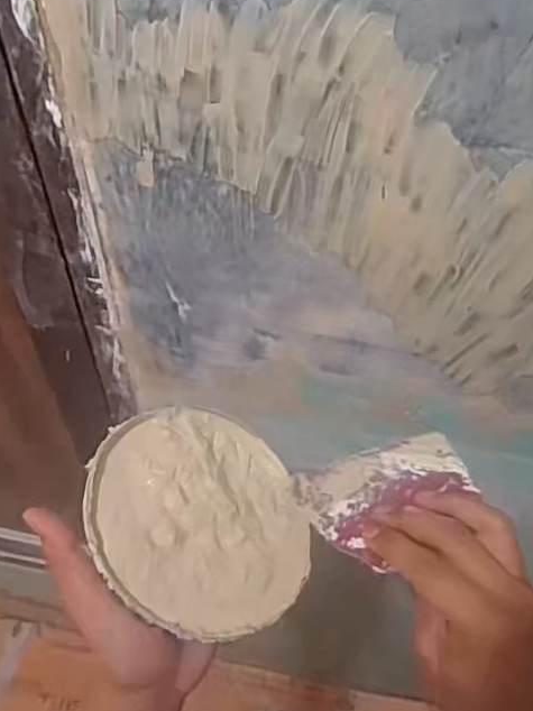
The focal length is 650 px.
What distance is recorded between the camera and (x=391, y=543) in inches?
14.63

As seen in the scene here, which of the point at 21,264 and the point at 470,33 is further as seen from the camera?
the point at 21,264

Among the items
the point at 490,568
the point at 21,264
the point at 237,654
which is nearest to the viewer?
the point at 490,568

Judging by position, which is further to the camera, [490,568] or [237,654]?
[237,654]

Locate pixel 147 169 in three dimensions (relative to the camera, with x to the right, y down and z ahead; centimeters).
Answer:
(-9.2, -14.4, 50.1)

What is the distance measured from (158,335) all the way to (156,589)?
0.323m

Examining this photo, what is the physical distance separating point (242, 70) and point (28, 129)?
186mm

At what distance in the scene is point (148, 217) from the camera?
535 mm

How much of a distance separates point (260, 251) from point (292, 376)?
0.523ft

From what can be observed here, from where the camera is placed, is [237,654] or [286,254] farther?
[237,654]

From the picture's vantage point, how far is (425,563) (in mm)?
355

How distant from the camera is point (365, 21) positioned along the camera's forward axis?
39.2 cm

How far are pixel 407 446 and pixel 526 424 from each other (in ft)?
0.762

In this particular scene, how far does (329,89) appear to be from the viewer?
1.397 ft

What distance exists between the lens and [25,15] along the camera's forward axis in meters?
0.427

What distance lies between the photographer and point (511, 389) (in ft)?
1.990

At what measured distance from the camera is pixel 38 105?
477 millimetres

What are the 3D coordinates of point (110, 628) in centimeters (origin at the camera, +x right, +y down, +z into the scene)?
(-8.4, 14.6, 34.5)

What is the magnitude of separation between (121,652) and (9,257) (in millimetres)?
416

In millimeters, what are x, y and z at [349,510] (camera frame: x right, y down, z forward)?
(53, 99, 416)

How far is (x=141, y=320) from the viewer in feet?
2.082

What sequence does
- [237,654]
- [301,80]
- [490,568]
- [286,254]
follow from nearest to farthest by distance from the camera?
[490,568] < [301,80] < [286,254] < [237,654]

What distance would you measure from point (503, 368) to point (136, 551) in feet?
1.222
